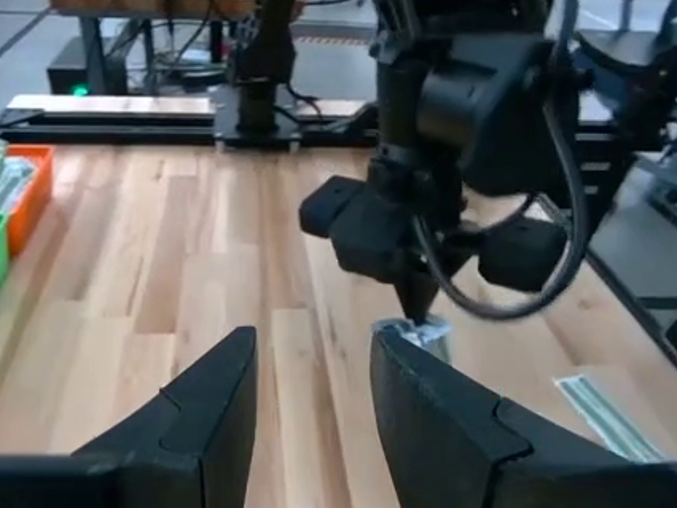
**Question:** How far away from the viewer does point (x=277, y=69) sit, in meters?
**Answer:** Around 0.691 m.

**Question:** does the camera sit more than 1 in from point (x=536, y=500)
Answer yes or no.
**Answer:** yes

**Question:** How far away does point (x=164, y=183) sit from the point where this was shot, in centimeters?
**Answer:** Depth: 64.7 cm.

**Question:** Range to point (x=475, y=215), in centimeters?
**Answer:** 66.6 cm from the camera.

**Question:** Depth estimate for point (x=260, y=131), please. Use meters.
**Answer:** The depth is 0.743 m.

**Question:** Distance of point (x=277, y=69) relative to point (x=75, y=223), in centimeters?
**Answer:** Around 33.1 cm.

